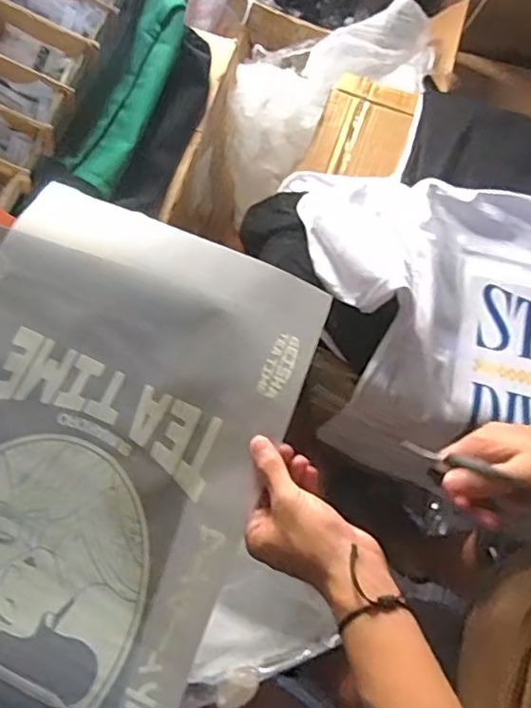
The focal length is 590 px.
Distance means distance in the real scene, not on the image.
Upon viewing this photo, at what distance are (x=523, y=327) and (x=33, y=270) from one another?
70.2cm

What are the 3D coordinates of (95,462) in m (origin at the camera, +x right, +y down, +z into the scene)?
(-0.147, 0.093, 0.501)

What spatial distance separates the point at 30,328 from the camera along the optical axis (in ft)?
1.694

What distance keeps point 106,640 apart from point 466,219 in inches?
30.00

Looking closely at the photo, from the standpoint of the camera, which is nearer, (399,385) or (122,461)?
(122,461)

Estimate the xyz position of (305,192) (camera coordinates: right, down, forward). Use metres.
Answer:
(0.062, -0.257, 0.919)

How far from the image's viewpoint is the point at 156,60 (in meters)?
0.798

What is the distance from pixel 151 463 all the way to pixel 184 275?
0.172 metres

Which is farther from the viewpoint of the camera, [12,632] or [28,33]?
[28,33]

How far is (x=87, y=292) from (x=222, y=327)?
0.129 metres

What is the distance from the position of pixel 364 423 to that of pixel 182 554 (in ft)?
1.584

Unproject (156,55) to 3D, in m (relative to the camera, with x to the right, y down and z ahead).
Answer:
(-0.156, -0.427, 0.798)

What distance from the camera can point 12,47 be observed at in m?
0.758

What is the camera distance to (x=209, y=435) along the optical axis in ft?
1.672

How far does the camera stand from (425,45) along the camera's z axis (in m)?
1.224

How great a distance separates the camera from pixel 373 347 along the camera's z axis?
34.21 inches

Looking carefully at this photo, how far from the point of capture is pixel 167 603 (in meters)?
0.482

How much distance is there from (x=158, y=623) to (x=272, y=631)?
0.579 meters

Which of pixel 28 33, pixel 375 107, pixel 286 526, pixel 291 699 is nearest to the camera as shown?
pixel 286 526

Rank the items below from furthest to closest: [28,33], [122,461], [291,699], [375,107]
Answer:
[291,699] > [375,107] > [28,33] > [122,461]

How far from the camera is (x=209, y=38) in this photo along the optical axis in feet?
2.860

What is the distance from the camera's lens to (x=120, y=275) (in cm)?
53.2

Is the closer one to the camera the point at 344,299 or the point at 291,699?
the point at 344,299
